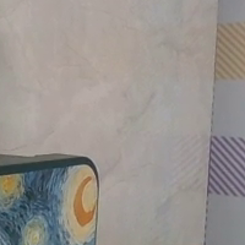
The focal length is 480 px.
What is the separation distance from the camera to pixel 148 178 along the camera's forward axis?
48.9 cm

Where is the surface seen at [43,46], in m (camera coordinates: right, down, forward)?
(-0.050, -0.049, 0.301)

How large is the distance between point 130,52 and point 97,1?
7.5 cm

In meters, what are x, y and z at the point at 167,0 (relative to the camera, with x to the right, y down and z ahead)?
(0.045, -0.128, 0.518)

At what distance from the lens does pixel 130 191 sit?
1.461 feet

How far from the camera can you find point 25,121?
0.286 m

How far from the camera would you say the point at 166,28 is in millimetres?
517

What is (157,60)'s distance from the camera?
49.7cm

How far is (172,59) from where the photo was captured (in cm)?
53.9

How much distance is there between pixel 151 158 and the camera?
0.494 m

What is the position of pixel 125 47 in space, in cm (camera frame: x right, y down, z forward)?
(0.2, -6.5, 42.2)

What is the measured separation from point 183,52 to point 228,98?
0.226m

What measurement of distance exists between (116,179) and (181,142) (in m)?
0.186

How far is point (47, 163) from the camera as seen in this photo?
166 mm

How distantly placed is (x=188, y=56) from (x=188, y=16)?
48 millimetres

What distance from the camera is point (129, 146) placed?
1.436 feet
